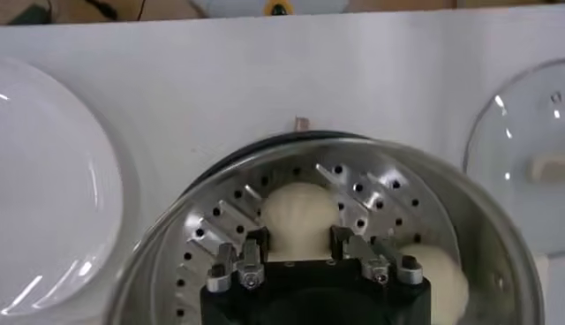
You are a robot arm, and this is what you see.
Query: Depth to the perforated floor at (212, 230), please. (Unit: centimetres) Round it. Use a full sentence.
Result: The estimated depth of the perforated floor at (212, 230) from the camera is 26 centimetres.
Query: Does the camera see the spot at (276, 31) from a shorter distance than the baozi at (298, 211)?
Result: No.
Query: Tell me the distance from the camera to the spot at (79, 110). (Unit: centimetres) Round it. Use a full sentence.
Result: The distance between the lens and the spot at (79, 110) is 34 centimetres.
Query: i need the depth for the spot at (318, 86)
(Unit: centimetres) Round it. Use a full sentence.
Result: From the lens, the spot at (318, 86) is about 38 centimetres away.
